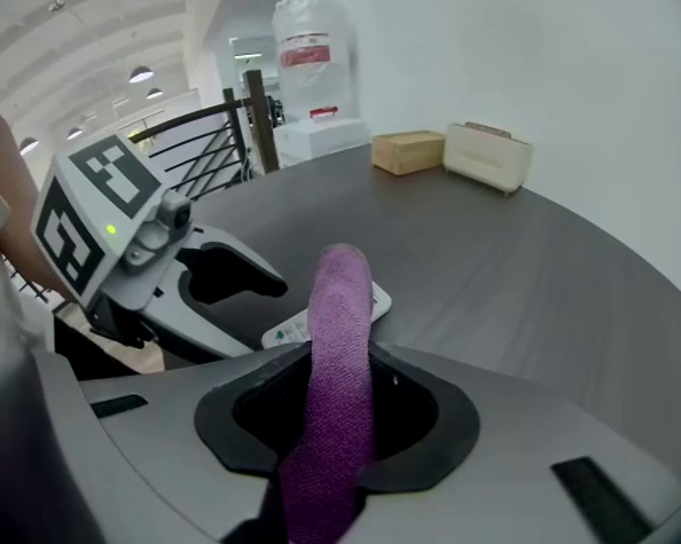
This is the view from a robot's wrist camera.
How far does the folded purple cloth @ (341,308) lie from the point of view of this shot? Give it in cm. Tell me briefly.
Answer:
Roughly 11.0 centimetres from the viewpoint.
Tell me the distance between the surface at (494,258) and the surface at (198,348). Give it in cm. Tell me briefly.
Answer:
Around 35.8 centimetres, point to point.
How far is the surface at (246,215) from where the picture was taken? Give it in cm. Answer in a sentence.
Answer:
The depth is 38.0 centimetres.
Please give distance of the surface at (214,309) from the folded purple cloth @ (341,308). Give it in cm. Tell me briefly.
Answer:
20.3 centimetres or so.
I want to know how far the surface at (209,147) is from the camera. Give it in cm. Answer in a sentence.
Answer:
It's roughly 223.2 centimetres from the lens.
